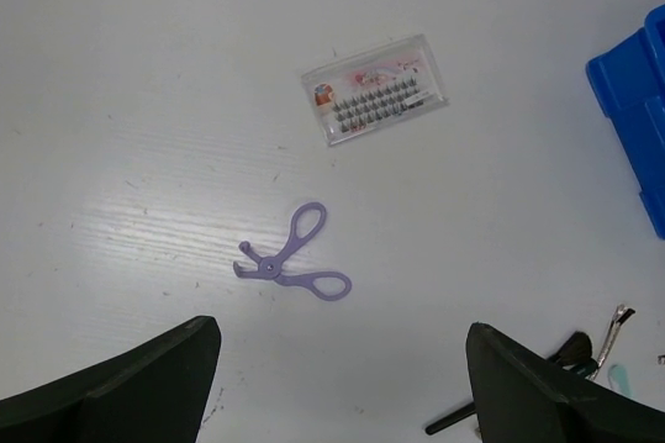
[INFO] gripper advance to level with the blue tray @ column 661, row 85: 28.6 centimeters.
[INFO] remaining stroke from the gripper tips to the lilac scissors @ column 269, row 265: 18.3 centimeters.
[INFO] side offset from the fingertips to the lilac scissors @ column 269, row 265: Left: 7.1 centimeters.
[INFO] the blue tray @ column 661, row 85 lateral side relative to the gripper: Right.
